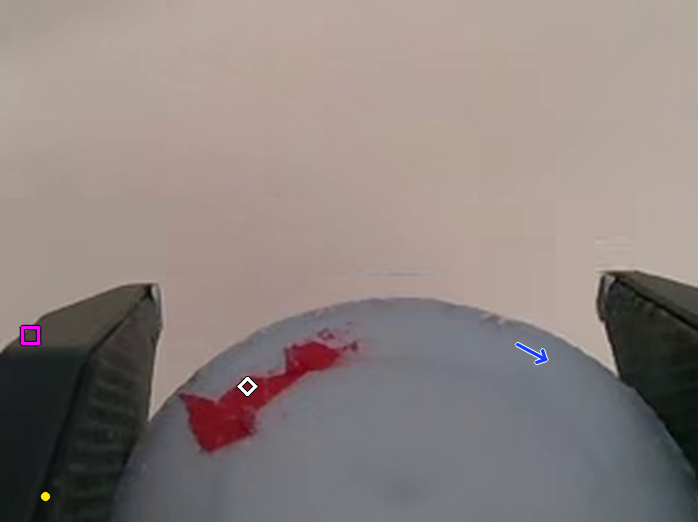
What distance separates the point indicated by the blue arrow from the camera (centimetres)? 8.3 cm.
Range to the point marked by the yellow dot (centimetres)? 6.3 cm.
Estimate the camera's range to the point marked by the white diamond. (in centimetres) 8.1 cm.
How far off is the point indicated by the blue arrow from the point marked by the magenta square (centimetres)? 4.4 cm.
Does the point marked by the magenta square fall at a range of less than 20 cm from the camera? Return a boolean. True
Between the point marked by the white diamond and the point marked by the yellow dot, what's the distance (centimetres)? 2.2 cm.
